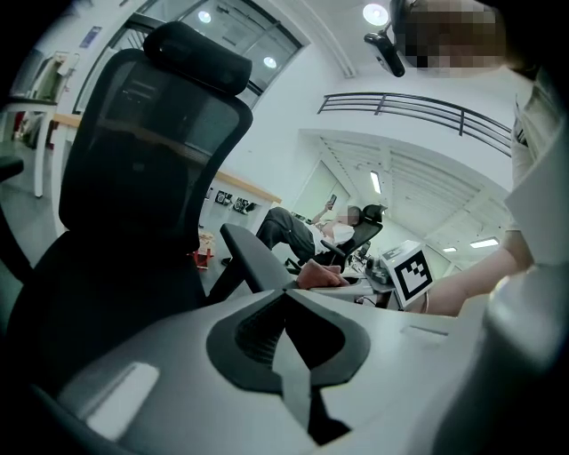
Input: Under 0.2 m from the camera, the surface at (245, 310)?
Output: Yes.
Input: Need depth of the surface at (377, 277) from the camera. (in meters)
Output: About 0.169 m from the camera.
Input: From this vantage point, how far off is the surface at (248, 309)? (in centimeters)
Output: Maybe 7.1 cm.
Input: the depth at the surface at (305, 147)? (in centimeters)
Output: It's 315.7 cm away.
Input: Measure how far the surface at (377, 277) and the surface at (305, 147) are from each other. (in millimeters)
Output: 3685 mm
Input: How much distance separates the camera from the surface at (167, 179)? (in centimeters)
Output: 28.8 cm, roughly.
